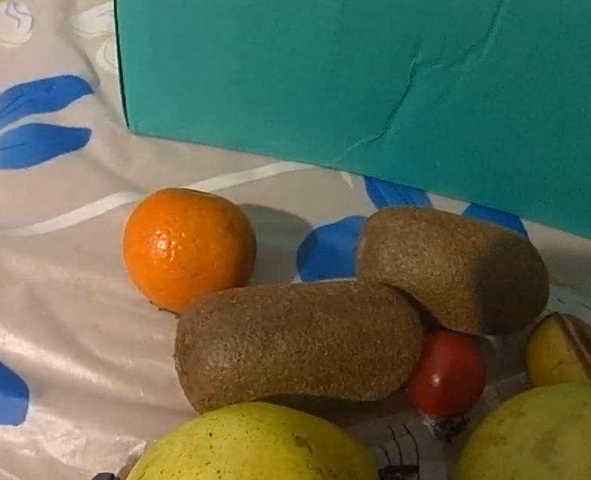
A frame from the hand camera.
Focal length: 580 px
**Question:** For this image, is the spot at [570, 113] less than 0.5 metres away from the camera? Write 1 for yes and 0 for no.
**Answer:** 1

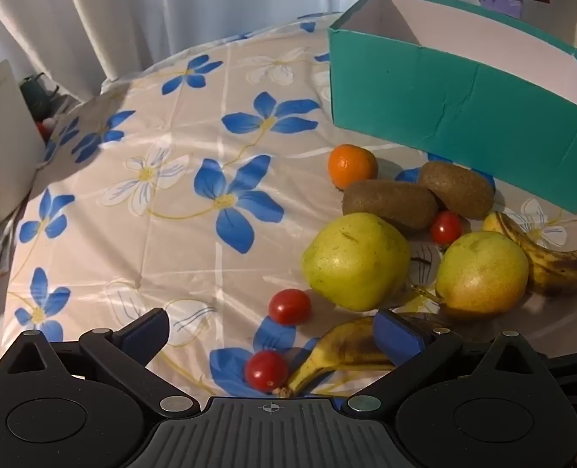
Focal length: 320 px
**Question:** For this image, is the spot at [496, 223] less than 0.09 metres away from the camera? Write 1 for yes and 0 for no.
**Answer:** 0

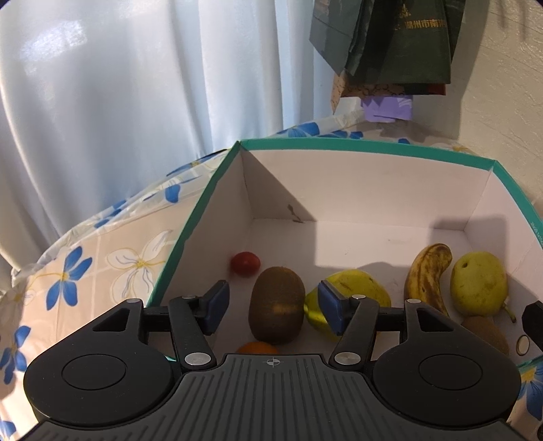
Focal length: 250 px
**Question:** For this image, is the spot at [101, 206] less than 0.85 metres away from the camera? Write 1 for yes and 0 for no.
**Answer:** 1

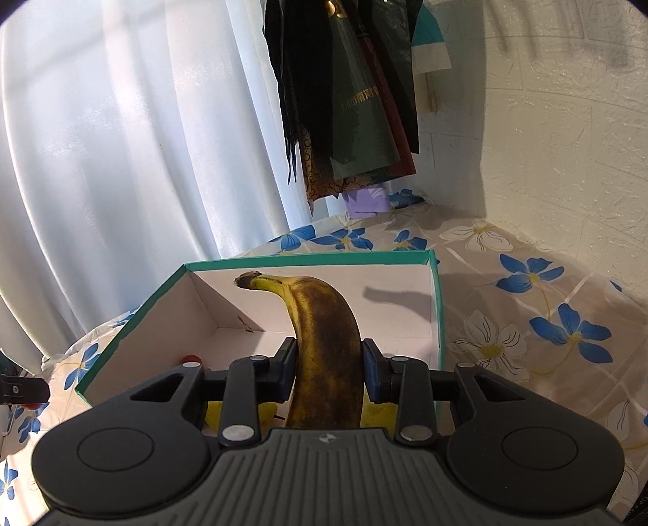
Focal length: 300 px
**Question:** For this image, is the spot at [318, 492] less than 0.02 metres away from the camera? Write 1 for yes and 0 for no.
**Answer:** 0

